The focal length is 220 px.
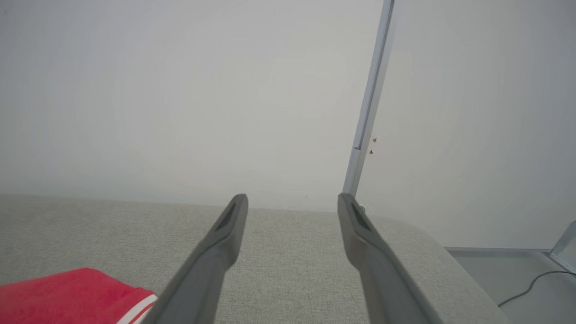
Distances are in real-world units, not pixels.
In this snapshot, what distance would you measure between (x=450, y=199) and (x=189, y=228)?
2.716 ft

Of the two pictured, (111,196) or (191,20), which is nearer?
(191,20)

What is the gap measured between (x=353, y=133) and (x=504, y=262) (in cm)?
102.7

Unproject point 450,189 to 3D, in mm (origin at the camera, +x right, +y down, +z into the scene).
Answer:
(552, 92, 750)

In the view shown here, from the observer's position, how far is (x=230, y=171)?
591 millimetres

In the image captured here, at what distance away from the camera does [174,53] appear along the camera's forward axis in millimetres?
474

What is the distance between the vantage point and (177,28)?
0.456m

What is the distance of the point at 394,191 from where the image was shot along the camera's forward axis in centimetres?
73.2

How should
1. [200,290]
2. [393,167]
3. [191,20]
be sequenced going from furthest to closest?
1. [393,167]
2. [191,20]
3. [200,290]

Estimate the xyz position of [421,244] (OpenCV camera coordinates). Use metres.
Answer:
(0.252, 0.155, 0.419)

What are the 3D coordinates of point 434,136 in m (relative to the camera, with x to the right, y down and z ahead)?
(0.439, -0.077, 0.667)

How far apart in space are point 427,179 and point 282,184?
0.481 meters

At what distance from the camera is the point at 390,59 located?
1.840 feet

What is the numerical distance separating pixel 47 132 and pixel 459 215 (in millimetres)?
1263

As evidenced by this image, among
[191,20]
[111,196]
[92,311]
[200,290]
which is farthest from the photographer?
[111,196]

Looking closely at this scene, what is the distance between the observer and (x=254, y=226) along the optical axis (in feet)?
1.304

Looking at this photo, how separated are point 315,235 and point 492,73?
68.4 centimetres

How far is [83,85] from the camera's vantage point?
47.9 centimetres

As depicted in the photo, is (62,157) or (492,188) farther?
(492,188)

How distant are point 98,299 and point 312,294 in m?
0.229

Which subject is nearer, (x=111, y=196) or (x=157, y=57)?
(x=157, y=57)

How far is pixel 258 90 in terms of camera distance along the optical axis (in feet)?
1.709

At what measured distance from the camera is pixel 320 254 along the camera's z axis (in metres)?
0.346
